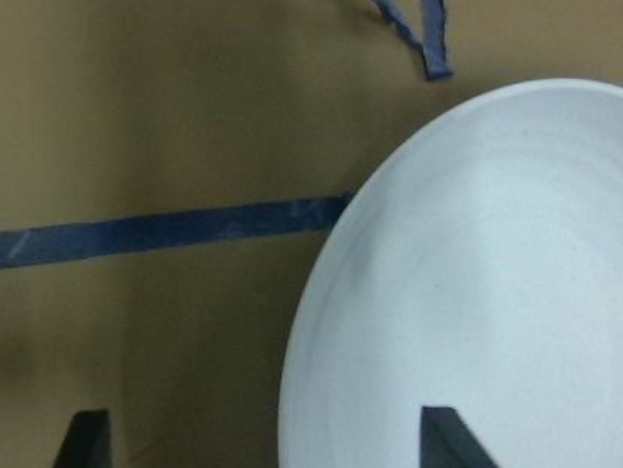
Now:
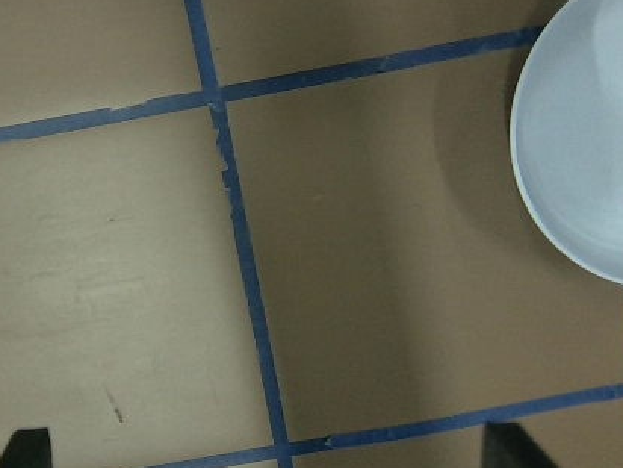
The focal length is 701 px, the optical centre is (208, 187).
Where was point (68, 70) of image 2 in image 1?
out of view
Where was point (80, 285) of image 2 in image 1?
out of view
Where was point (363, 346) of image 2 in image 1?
out of view
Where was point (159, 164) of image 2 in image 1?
out of view
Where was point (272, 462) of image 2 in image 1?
out of view
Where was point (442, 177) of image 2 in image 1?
out of view
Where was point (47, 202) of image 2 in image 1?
out of view
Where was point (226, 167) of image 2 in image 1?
out of view
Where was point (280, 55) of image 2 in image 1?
out of view
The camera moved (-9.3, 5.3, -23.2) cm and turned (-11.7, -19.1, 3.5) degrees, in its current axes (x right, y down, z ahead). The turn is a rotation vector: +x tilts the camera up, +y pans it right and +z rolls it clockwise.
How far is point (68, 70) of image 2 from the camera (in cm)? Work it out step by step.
Same point in image 1: out of view, so can't triangulate
Depth ≈ 42.6 cm
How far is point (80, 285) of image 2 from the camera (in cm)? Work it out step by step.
Same point in image 1: out of view, so can't triangulate
Depth ≈ 44.9 cm
